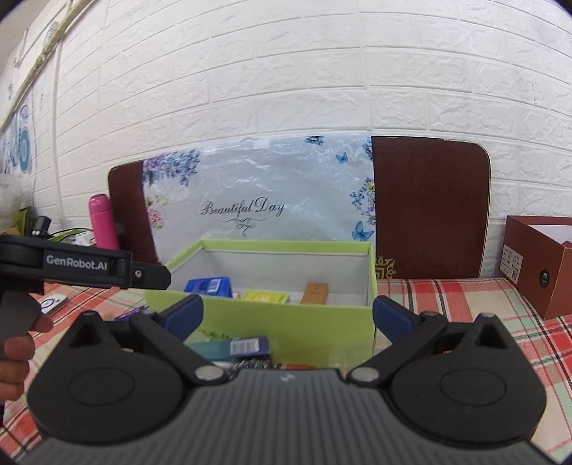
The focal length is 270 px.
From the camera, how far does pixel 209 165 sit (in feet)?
1.56

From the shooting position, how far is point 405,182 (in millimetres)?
392

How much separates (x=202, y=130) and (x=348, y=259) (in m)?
0.37

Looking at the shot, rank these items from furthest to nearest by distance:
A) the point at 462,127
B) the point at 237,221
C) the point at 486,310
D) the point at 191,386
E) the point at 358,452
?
the point at 237,221, the point at 462,127, the point at 486,310, the point at 191,386, the point at 358,452

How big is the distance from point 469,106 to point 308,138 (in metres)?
0.30

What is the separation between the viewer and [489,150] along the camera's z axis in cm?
34.8

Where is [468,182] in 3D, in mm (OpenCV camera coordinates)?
(300, -82, 359)

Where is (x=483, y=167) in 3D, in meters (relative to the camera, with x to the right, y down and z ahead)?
(0.328, -0.109, 0.344)

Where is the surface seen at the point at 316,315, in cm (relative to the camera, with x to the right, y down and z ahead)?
(2.7, 7.6, 23.6)

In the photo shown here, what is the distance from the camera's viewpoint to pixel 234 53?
1.387 feet

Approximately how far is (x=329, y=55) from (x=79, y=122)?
751 millimetres

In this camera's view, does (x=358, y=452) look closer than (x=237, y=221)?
Yes

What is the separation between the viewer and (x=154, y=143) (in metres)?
0.53

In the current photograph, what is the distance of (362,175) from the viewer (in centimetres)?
40.9

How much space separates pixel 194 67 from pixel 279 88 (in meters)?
0.20

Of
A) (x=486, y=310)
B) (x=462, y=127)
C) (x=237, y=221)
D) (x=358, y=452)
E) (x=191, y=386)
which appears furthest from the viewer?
(x=237, y=221)

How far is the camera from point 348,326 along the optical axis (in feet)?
0.77

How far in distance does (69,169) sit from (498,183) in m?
1.15

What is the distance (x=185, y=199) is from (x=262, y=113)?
0.750ft

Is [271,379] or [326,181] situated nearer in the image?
[271,379]

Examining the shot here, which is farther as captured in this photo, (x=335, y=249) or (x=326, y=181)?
(x=326, y=181)

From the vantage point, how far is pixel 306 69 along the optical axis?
40.1 cm

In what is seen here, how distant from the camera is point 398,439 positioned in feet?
0.12
